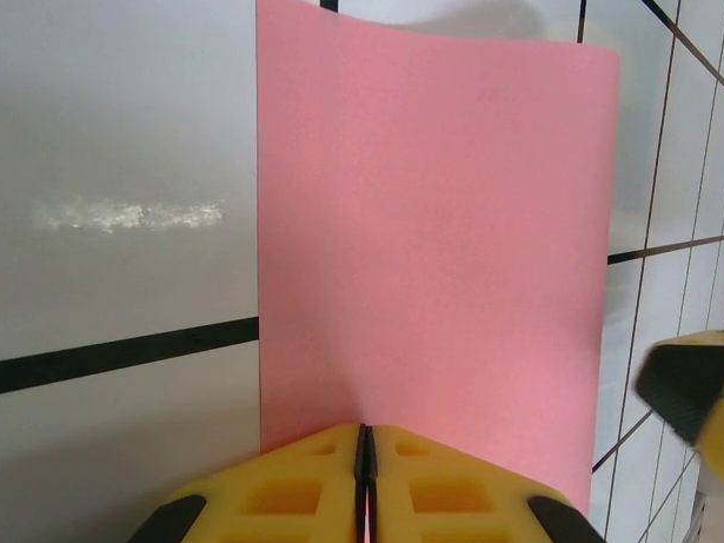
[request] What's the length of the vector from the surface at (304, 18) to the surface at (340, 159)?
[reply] about 2.3 cm
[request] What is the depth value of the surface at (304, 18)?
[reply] about 7.5 cm
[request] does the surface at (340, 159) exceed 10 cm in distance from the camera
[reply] nope
